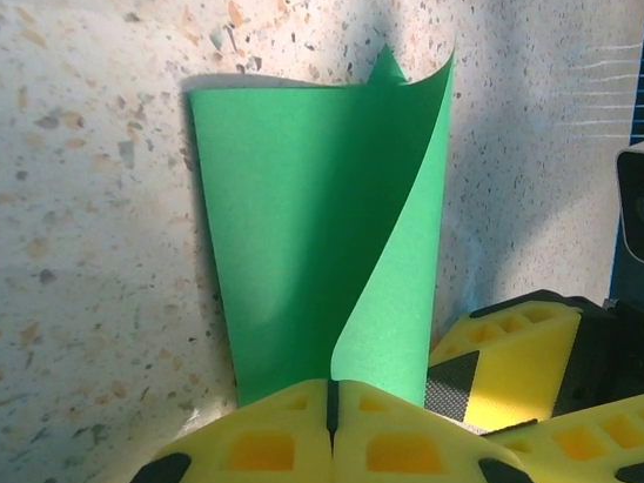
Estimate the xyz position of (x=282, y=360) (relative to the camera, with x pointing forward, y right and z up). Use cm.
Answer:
(10.0, -0.9, -2.6)

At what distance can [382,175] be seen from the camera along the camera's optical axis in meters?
0.107

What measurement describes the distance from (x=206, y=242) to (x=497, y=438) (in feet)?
0.304

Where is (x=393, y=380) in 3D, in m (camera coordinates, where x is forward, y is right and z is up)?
(0.105, 0.016, -0.032)

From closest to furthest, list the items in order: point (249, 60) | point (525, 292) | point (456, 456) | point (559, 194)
point (456, 456)
point (249, 60)
point (525, 292)
point (559, 194)

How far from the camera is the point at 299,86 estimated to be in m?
0.102

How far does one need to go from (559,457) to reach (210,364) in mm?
88

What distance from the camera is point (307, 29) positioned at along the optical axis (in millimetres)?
101

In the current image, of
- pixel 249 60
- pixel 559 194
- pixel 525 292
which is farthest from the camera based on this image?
pixel 559 194

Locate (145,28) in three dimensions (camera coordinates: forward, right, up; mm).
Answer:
(73, -29, 34)

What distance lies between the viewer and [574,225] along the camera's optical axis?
343 mm

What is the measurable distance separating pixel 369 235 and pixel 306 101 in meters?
0.033

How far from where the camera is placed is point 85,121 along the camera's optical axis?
6.9cm

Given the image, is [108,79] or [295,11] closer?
[108,79]

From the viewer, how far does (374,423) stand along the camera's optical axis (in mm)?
71

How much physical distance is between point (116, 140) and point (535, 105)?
0.219 meters

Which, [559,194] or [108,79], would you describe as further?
[559,194]

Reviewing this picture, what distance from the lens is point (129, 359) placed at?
80 mm

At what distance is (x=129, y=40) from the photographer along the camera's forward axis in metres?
0.072

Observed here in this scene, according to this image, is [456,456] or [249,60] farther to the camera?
[249,60]

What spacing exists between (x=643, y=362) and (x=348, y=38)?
15.0 cm

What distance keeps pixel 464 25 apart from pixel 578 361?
129 mm

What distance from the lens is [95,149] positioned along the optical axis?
0.231ft
